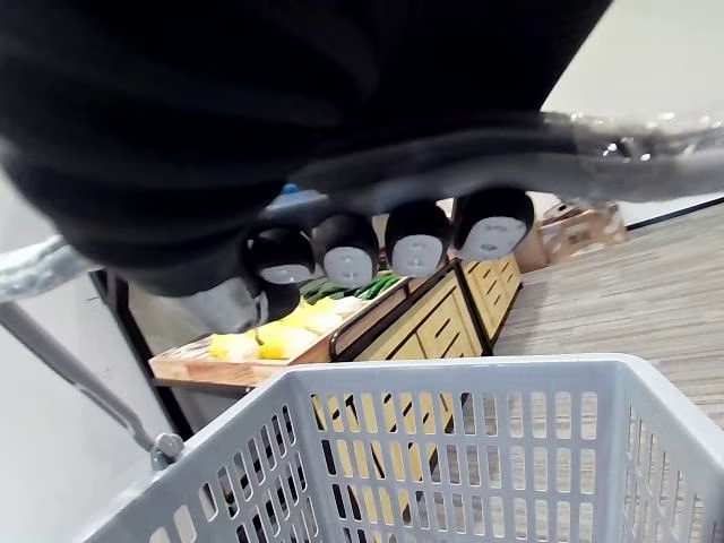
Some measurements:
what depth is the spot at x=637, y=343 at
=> Approx. 119.1 centimetres
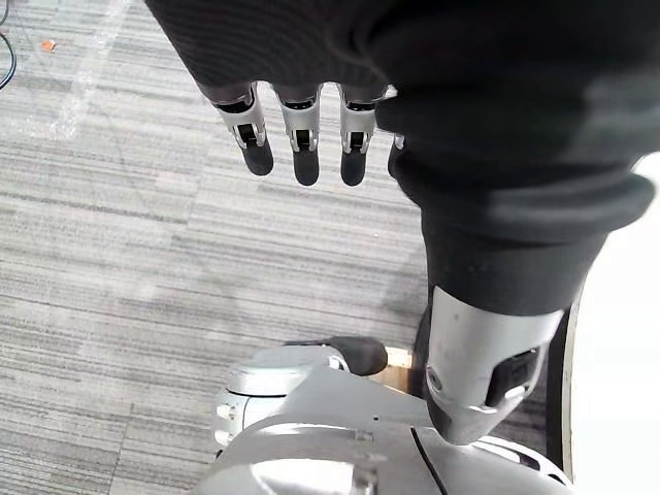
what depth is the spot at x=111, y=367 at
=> Approx. 53.3 centimetres
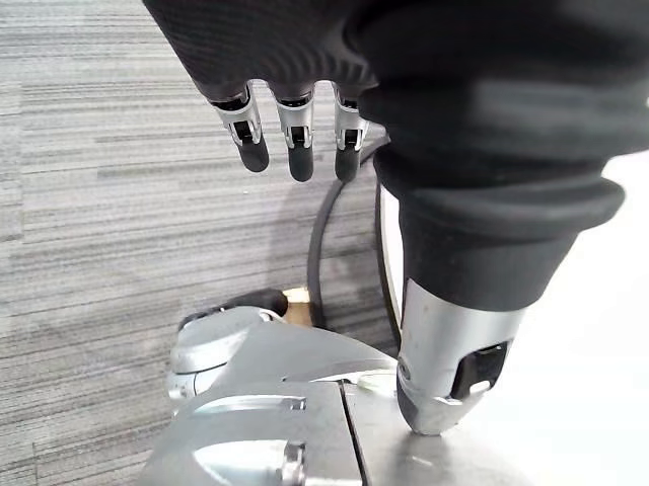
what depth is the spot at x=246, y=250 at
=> Approx. 58.7 centimetres
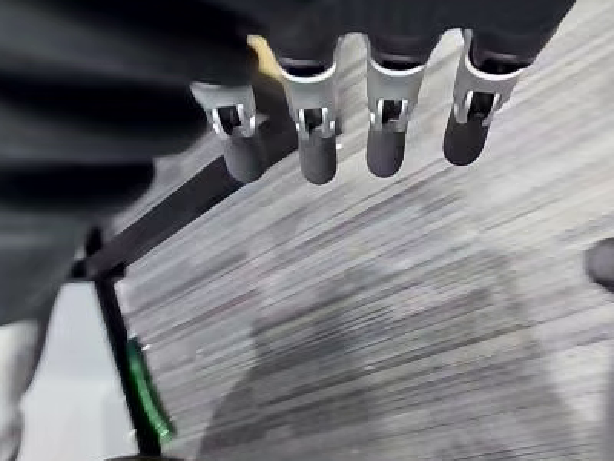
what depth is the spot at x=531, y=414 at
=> Approx. 55.9 centimetres
